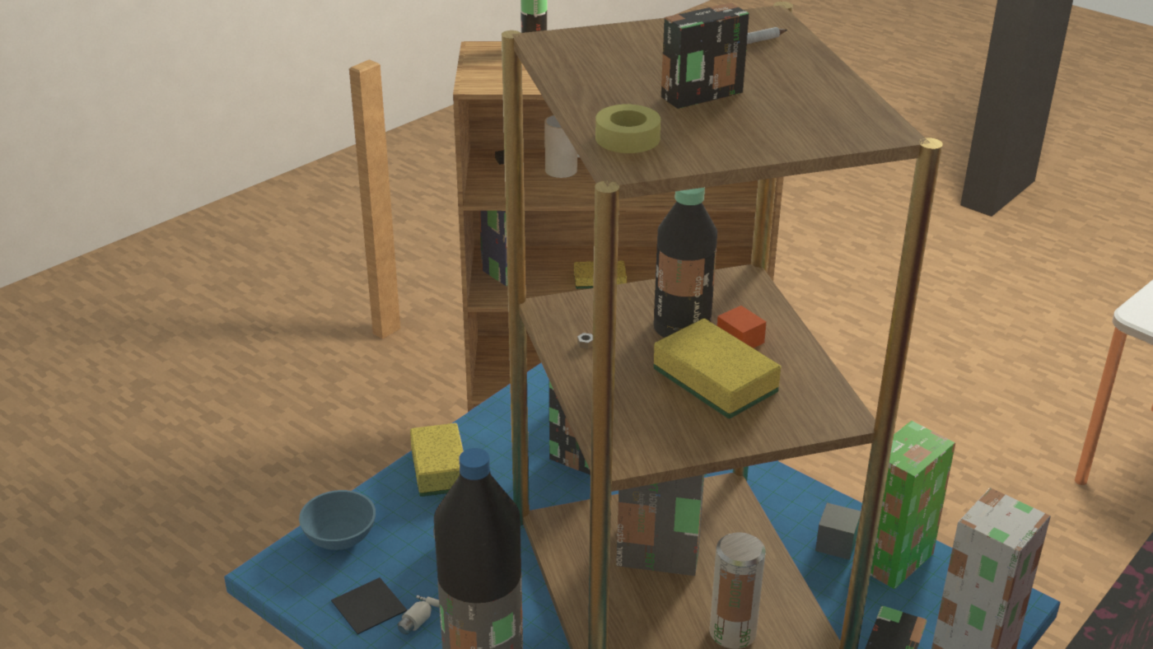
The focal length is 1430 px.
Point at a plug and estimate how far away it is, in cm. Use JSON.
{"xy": [414, 617], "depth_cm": 162.4}
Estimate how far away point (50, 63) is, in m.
3.792
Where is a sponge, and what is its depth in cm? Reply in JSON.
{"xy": [436, 457], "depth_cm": 183.1}
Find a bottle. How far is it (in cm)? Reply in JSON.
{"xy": [684, 264], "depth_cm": 148.3}
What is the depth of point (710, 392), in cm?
143.4
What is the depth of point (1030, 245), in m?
4.177
